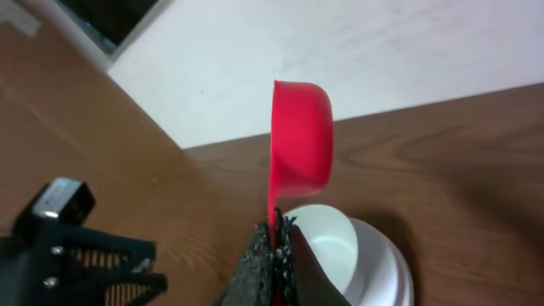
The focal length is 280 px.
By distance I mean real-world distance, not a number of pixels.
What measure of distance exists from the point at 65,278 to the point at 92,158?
0.758 metres

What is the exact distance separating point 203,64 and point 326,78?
0.293 m

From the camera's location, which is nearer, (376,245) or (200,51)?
(376,245)

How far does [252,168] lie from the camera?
612 millimetres

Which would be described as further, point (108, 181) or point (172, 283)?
point (108, 181)

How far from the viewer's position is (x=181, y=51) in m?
0.632

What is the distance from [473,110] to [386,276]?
27.5 cm

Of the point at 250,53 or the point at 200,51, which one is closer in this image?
the point at 250,53

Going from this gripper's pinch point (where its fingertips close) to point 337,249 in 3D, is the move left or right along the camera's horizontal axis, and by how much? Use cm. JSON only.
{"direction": "right", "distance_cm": 7.2}

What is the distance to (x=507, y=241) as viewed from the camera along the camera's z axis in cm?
24.7

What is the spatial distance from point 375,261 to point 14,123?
0.908 metres

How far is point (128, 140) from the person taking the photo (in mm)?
906

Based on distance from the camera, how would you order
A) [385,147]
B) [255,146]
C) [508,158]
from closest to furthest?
[508,158] → [385,147] → [255,146]

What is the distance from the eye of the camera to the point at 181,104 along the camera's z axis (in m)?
0.794

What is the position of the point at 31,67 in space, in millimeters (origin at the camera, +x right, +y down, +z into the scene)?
(-650, -230, 747)

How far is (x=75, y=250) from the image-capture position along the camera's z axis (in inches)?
7.98

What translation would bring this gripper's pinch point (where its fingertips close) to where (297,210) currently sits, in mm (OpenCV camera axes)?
(32, 30, 209)

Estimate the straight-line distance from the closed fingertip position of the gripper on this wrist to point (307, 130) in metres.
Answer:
0.045

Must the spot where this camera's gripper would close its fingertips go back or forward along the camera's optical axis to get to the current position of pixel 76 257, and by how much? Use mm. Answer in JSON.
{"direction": "forward", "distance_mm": 109}

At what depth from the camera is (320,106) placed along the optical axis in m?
0.104

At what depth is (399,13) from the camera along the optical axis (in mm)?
367

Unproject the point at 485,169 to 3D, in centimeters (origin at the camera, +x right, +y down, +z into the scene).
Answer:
(24.3, 2.0, 30.6)

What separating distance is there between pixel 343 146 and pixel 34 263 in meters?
0.423

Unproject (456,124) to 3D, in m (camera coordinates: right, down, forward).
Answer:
(0.257, -0.037, 0.374)

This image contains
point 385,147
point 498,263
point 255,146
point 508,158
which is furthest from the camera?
point 255,146

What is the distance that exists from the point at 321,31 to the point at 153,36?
420 millimetres

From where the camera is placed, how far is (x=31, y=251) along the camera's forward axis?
0.185 metres
